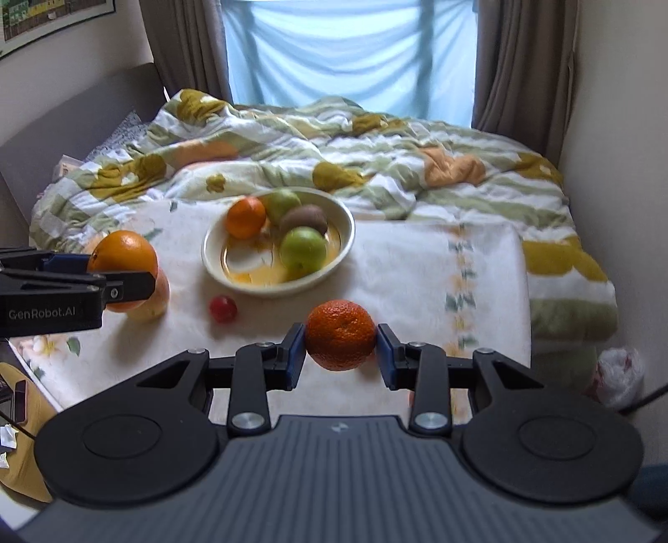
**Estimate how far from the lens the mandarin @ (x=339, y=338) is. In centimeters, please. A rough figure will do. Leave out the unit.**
12

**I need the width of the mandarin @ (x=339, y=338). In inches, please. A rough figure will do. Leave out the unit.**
1

